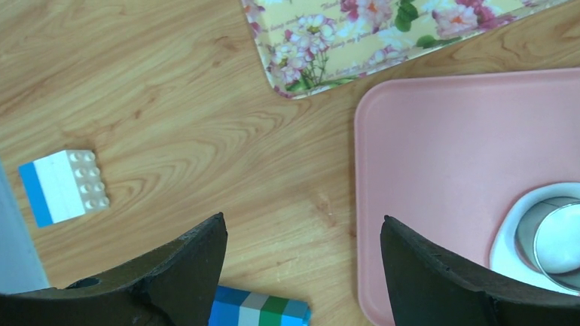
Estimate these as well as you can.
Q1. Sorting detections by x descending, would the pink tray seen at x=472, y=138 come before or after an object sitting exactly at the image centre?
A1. Before.

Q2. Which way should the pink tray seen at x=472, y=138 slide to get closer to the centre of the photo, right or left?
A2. Left.

